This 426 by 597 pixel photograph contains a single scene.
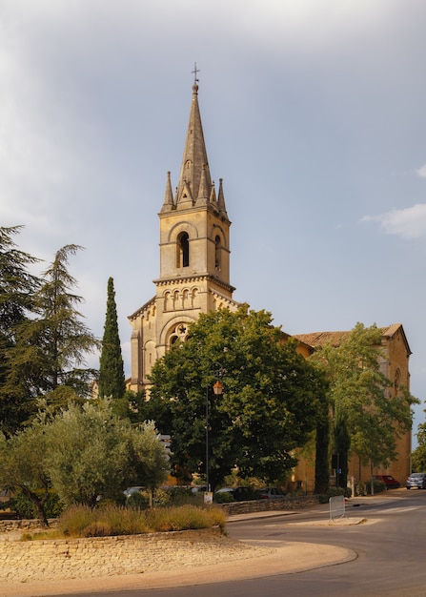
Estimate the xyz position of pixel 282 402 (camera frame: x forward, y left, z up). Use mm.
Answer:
(39344, -3664, -5496)

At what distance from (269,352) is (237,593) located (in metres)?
27.2

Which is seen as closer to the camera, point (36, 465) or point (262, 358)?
point (36, 465)

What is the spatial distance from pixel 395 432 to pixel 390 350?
16.0m

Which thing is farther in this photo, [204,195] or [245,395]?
[204,195]

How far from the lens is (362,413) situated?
54719 millimetres

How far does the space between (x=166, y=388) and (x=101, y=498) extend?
18439mm

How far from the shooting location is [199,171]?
6188cm

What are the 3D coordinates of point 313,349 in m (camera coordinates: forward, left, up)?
(66.38, -8.89, -4.53)

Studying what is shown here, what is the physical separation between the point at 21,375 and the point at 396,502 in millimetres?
26410

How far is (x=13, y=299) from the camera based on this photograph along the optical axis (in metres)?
32.4

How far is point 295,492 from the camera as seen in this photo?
158 ft

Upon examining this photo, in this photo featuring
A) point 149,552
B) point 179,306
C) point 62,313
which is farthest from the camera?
point 179,306

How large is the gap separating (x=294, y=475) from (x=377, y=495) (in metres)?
6.34

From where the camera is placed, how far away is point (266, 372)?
3938cm

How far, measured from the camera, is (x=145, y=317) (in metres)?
60.0

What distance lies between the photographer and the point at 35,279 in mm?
33250

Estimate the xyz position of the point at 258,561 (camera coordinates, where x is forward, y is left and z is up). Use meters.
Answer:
(17.48, -1.07, -6.15)

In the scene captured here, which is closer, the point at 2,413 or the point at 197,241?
the point at 2,413

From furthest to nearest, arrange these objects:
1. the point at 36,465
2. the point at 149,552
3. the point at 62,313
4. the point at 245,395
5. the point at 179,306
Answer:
the point at 179,306 → the point at 245,395 → the point at 62,313 → the point at 36,465 → the point at 149,552

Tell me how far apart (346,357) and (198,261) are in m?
13.6

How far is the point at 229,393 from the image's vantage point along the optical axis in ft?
125

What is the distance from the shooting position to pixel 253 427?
38.8 m
